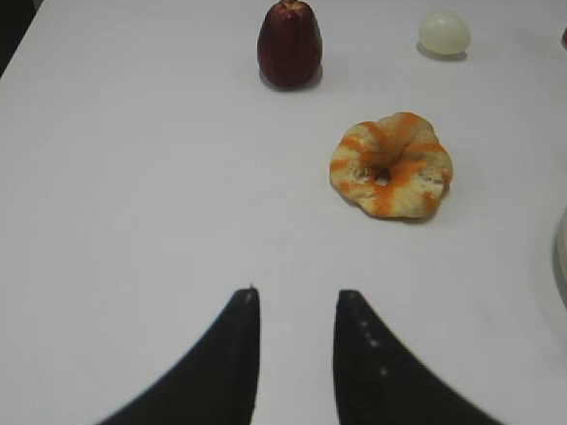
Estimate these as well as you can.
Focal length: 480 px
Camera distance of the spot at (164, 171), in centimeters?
42.2 cm
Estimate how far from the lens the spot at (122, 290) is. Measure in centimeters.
35.2 cm
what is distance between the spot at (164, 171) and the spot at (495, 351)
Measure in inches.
11.7 in
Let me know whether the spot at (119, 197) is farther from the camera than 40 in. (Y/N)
N
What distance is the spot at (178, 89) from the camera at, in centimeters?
49.3 cm
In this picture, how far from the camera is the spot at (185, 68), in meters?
0.516 m
